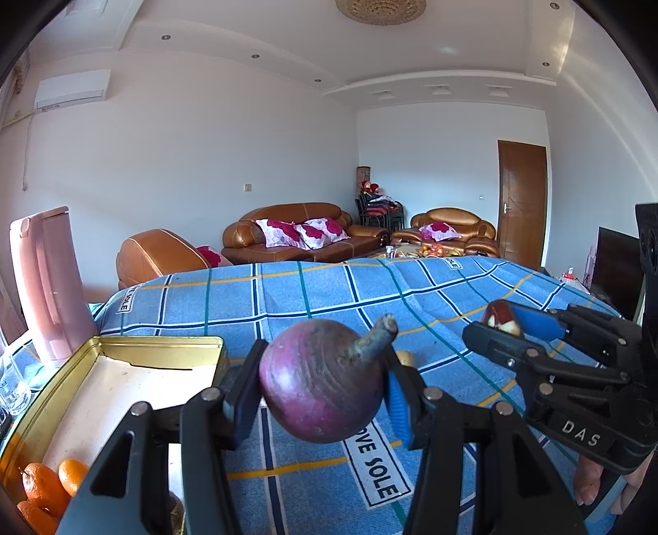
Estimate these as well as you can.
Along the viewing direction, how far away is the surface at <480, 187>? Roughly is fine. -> about 3.3 meters
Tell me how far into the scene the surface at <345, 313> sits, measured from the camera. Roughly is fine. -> about 0.4 meters
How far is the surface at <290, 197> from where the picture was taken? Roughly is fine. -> about 3.3 meters
